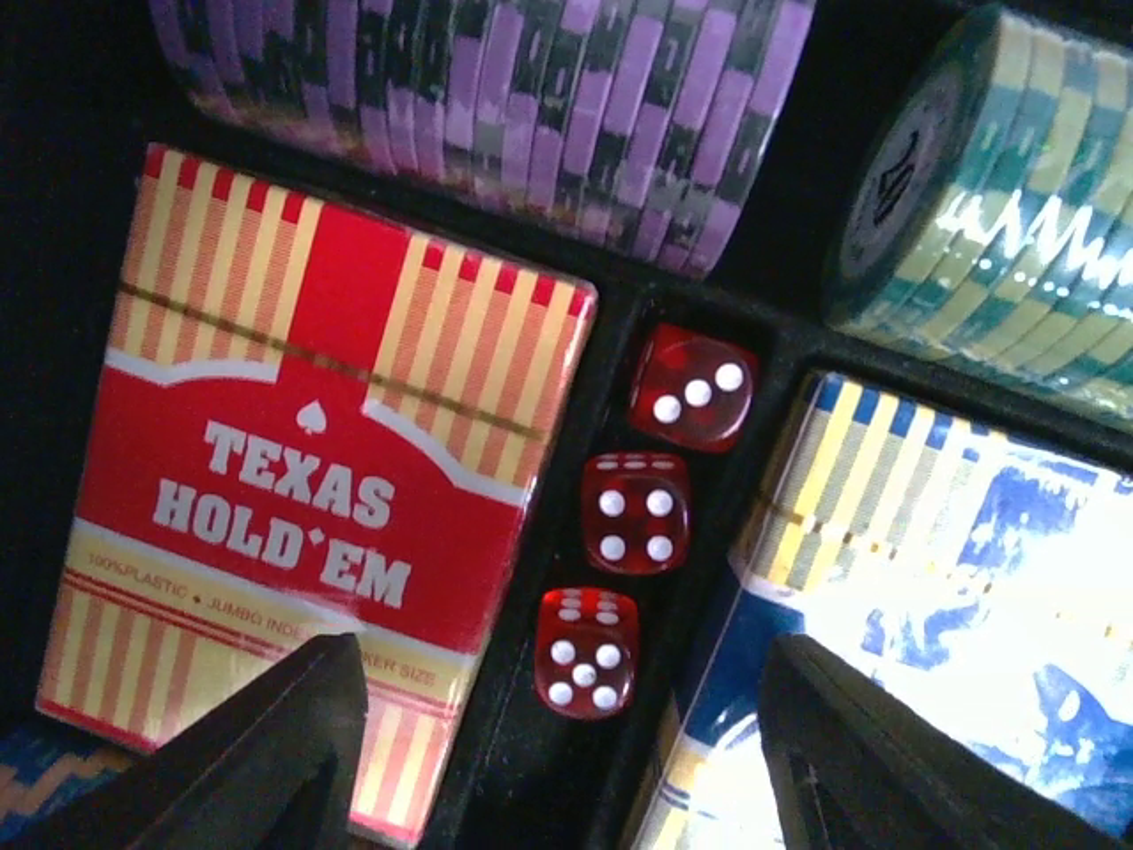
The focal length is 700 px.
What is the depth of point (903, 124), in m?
0.091
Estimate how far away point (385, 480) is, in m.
0.098
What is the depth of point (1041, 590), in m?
0.093
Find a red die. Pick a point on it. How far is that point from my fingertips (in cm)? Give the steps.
Where the fingertips would meet: at (564, 678), depth: about 9.5 cm
Red die: at (588, 624), depth: about 10.7 cm
Forward = object depth - fingertip depth = 10.7 - 9.5 = 1.2 cm
Right of the fingertips: about 0.4 cm
Down from the fingertips: about -0.4 cm
Distance = sqrt(forward^2 + right^2 + down^2) = sqrt(1.2^2 + 0.4^2 + (-0.4)^2) = 1.3 cm
